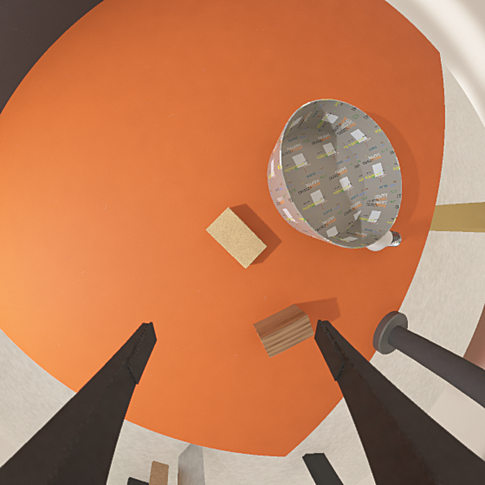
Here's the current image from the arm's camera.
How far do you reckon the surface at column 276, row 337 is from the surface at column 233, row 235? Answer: Approx. 13.7cm.
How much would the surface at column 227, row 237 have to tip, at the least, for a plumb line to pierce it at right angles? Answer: Approx. 0 deg.
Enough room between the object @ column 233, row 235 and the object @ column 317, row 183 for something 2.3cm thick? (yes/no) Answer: Yes.
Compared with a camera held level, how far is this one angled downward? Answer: Approx. 80 deg.
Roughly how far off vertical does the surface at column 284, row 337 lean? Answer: Approx. 90 deg.
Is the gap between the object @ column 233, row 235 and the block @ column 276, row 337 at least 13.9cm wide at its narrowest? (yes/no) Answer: No.
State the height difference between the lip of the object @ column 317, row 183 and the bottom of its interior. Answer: Approx. 7.3cm.
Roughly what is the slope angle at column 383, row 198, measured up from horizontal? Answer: Approx. 83 deg.
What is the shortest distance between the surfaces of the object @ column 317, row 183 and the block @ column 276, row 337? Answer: Approx. 9.4cm.
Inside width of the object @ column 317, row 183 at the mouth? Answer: Approx. 18.3cm.
